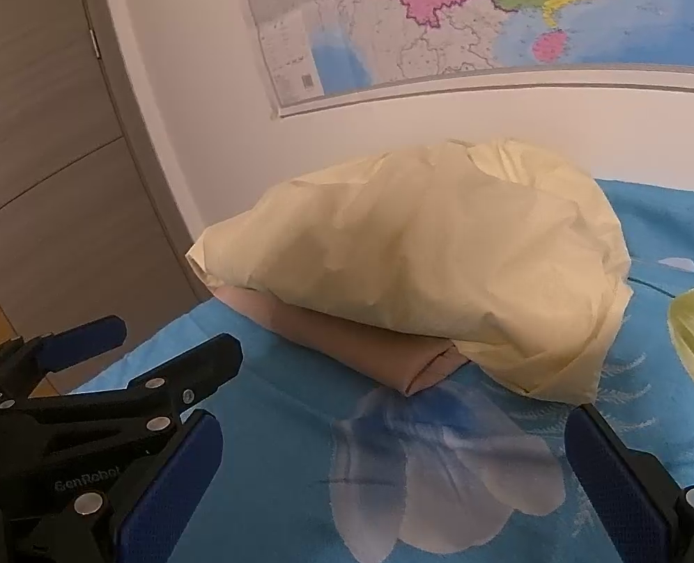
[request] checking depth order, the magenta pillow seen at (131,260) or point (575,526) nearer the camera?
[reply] not in the image
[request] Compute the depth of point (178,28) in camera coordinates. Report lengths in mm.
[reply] 699
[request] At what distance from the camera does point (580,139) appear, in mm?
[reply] 285
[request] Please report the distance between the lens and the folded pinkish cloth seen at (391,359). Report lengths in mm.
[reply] 246
